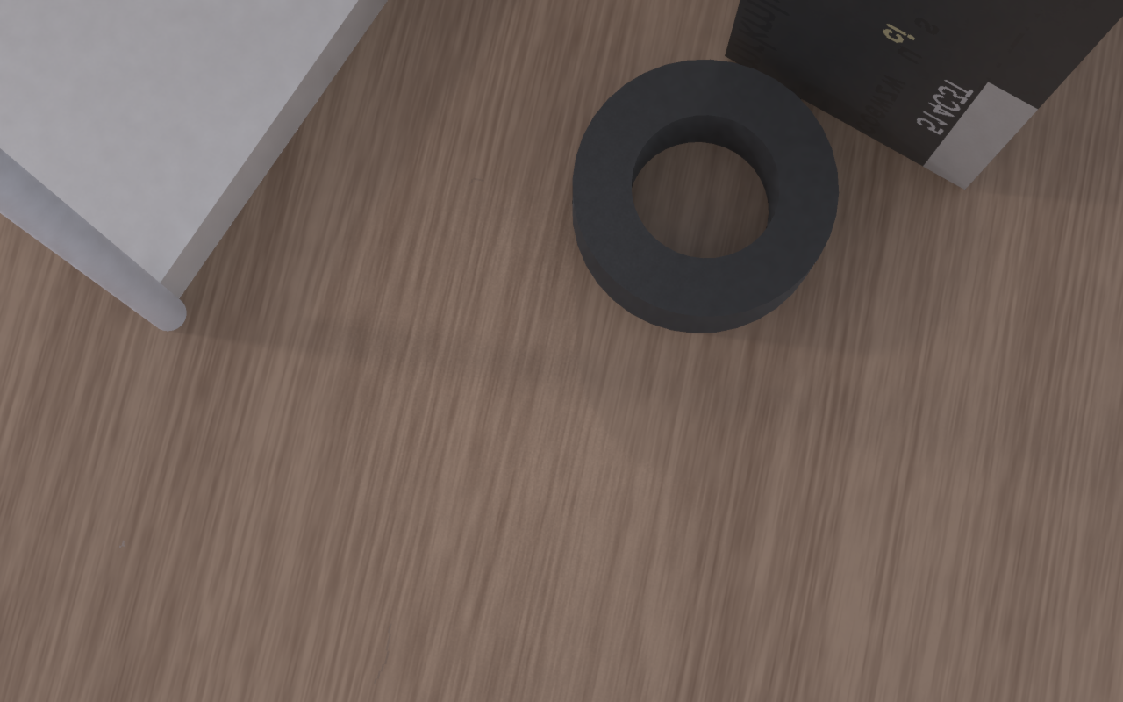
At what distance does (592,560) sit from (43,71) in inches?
6.38

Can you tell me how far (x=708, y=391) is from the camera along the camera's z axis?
34.3cm

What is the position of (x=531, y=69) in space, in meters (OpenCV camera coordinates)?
(-0.007, -0.065, 0.357)

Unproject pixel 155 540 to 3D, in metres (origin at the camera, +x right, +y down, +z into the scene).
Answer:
(-0.089, 0.042, 0.338)

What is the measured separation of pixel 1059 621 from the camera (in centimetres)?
33.4

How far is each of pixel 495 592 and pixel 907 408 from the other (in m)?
0.100

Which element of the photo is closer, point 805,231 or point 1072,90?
point 805,231

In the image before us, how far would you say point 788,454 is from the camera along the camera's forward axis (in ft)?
1.118

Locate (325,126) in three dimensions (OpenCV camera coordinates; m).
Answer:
(-0.054, -0.052, 0.355)

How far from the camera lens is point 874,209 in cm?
35.1

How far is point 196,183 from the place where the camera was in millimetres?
335

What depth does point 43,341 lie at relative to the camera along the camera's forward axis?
13.62 inches

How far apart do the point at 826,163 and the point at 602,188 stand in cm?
4.9

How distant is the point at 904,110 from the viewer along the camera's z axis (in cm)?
32.9

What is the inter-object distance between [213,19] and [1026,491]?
208 millimetres

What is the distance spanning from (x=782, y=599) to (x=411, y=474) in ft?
0.281

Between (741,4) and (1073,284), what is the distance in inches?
3.90

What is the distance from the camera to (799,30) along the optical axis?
32.2cm

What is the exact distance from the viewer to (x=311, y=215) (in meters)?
0.351

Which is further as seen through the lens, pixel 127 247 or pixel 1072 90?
pixel 1072 90
